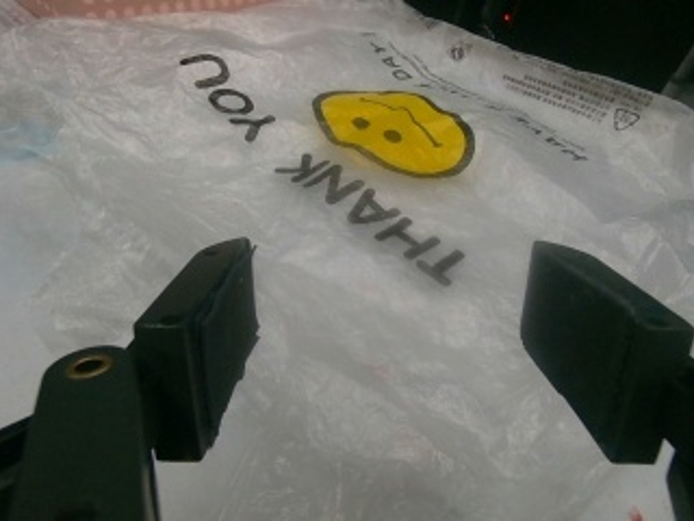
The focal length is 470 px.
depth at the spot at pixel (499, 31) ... 74 in
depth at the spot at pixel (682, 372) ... 3 in
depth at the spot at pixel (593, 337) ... 3 in
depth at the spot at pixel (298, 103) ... 14 in
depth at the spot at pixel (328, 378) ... 7 in
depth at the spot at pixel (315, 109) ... 13 in
